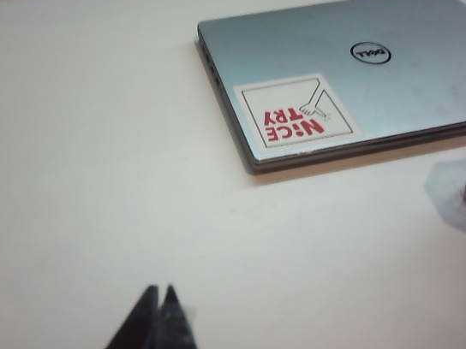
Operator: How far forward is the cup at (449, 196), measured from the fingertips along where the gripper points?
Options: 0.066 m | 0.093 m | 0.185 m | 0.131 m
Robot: 0.185 m
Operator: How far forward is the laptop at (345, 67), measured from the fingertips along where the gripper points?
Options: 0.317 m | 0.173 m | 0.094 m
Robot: 0.317 m
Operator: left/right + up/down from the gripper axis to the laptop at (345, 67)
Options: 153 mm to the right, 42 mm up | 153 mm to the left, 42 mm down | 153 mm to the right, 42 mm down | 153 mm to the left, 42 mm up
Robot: 153 mm to the right, 42 mm down
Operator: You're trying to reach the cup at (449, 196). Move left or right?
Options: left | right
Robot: right
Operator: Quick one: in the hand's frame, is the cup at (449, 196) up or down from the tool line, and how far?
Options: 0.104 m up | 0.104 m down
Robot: 0.104 m down
